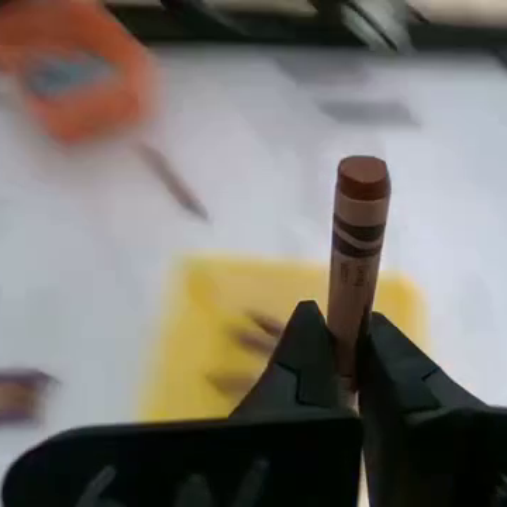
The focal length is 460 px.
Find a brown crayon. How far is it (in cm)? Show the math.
Location: (362, 175)
Opposite edges: (342, 375), (366, 157)
Size in pixels = sqrt((366 - 342)^2 + (375 - 157)^2) = 219 px
True size: about 3.6 cm
Depth = focal length * true size / size in pixels = 460 * 3.6 / 219 = 7.6 cm
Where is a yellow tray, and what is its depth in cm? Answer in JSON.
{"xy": [221, 288], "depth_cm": 31.2}
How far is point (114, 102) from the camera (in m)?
0.425
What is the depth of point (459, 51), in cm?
57.6
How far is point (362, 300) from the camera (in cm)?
8.5
